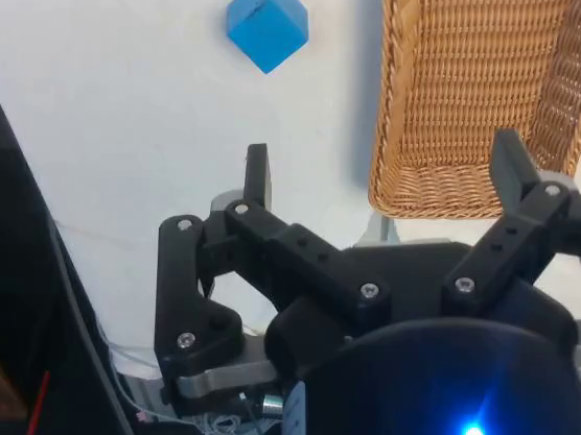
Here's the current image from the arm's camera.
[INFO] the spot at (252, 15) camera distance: 50.7 centimetres
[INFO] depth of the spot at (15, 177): 149.9 centimetres
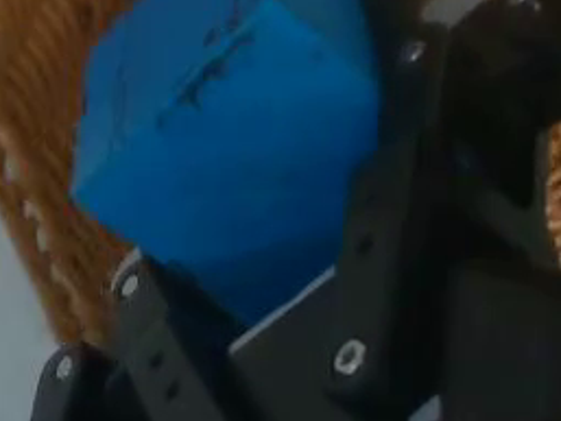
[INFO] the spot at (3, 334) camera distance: 44.5 centimetres
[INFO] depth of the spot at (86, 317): 35.7 centimetres
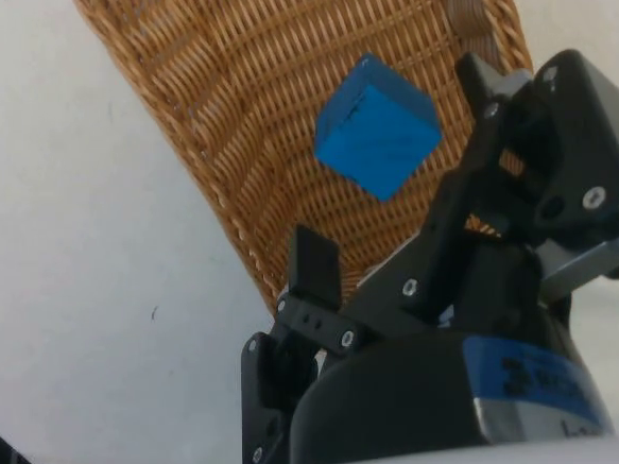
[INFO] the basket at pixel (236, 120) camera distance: 38.9 centimetres
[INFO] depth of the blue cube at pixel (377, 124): 33.5 centimetres
